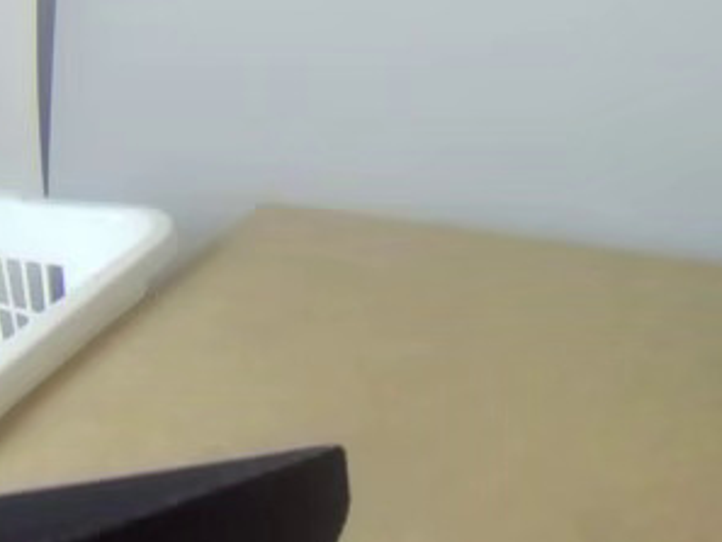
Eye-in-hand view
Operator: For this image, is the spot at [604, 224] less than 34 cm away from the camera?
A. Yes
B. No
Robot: B.
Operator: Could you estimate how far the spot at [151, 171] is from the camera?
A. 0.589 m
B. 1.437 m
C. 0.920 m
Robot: C.
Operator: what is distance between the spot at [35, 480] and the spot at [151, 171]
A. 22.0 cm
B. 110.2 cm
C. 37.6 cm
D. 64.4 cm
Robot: D.
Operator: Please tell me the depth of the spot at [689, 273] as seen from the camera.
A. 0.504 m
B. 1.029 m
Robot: A.
